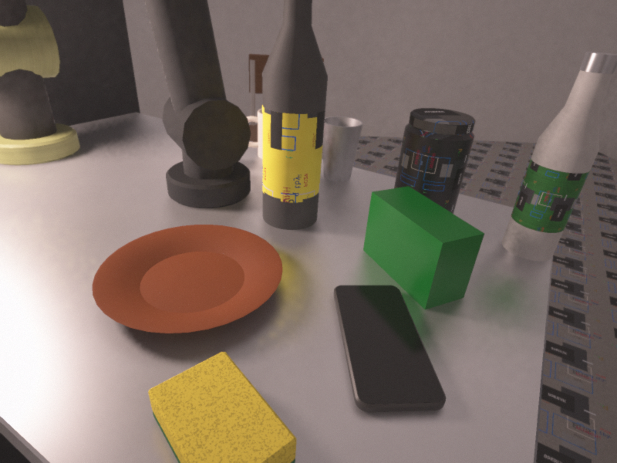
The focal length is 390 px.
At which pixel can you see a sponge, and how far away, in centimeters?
(219, 417), 24.8 centimeters

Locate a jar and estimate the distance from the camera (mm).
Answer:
[436, 153], 476 mm

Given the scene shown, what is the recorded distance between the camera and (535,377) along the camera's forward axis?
1.062 ft

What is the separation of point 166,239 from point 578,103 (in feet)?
1.537

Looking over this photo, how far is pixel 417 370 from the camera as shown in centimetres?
31.3

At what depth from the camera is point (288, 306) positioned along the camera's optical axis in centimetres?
38.3

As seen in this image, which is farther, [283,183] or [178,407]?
[283,183]

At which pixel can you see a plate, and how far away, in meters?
(187, 278), 0.405 meters

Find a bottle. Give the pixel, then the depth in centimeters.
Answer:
(560,164), 42.4 centimeters

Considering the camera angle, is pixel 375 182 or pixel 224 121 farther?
pixel 375 182

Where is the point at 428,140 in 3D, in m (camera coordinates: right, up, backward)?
(0.145, 0.110, -0.473)

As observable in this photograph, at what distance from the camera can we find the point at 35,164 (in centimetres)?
65.5

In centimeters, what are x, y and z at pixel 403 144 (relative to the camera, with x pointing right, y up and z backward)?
(12.4, 11.3, -50.9)

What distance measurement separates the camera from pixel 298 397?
0.295 m

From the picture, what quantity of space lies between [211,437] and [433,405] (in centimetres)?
15.9

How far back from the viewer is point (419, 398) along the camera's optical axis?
0.952ft

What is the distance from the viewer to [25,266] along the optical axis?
414 millimetres

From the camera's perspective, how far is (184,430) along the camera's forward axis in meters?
0.239

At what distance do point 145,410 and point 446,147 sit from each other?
41.1 centimetres

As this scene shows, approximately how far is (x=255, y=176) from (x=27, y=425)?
471mm

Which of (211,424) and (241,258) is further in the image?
(241,258)
